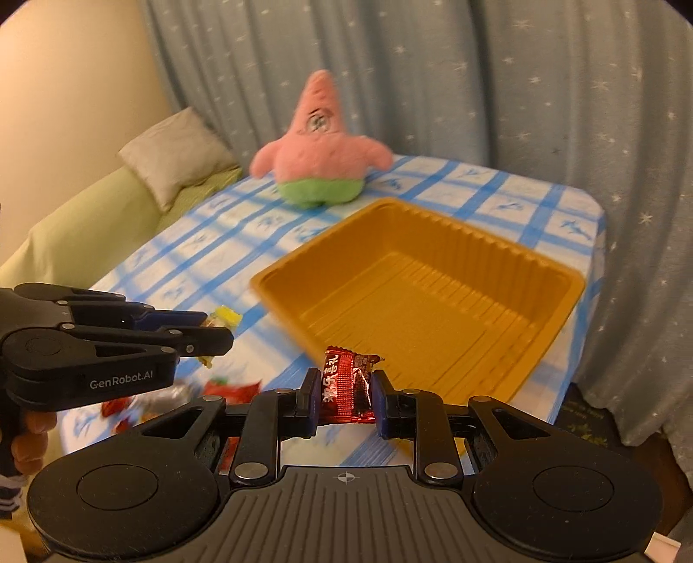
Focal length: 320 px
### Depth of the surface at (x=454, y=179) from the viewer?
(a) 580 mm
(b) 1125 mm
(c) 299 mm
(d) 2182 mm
(a) 580 mm

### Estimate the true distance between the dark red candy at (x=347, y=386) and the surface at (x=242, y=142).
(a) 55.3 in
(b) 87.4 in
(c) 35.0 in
(a) 55.3 in

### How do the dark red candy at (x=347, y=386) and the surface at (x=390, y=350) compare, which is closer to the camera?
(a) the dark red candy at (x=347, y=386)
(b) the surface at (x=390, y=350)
(a) the dark red candy at (x=347, y=386)

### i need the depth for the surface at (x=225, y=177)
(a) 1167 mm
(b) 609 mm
(a) 1167 mm

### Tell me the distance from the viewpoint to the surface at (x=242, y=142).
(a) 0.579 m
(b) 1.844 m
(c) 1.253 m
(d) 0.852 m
(c) 1.253 m

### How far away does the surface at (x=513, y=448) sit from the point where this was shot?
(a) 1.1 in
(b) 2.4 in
(b) 2.4 in

